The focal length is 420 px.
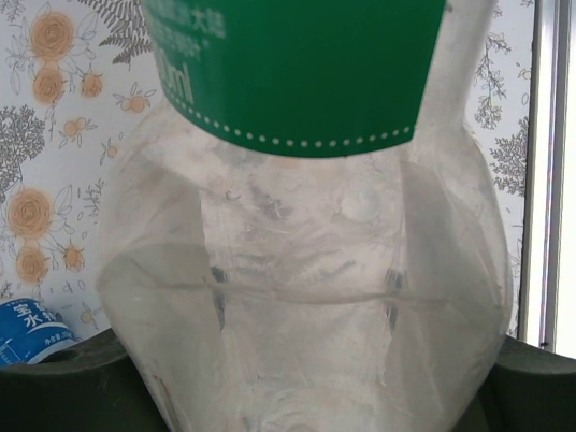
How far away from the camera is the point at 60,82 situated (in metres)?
0.350

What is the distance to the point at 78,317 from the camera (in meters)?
0.337

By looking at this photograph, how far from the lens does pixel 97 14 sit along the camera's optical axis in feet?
1.138

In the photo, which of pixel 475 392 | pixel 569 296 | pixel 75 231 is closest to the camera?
pixel 475 392

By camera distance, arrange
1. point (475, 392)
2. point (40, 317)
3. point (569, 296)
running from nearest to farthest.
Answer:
point (475, 392) < point (569, 296) < point (40, 317)

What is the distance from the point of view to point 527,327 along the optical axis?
27.6 cm

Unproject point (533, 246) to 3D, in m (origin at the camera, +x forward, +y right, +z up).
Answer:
(0.278, 0.167, -0.021)

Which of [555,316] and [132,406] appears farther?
[555,316]

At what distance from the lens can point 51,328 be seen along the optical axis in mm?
301

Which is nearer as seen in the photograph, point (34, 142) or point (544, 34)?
point (544, 34)

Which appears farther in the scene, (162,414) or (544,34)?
(544,34)

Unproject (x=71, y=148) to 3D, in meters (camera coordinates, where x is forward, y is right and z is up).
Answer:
(0.345, -0.175, 0.054)

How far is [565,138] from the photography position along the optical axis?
0.278m

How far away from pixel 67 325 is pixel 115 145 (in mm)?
149

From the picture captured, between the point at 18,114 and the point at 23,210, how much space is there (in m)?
0.080

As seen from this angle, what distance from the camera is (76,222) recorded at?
0.341 metres

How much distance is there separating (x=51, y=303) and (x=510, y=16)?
408 mm

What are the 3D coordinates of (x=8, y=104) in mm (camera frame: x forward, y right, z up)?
(358, -234, 93)

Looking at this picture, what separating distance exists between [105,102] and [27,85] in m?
0.074

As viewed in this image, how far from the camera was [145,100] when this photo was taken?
33.5 centimetres

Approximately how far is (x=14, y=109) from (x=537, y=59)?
1.334 feet

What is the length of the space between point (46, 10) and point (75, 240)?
193 mm

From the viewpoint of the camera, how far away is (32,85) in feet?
1.164
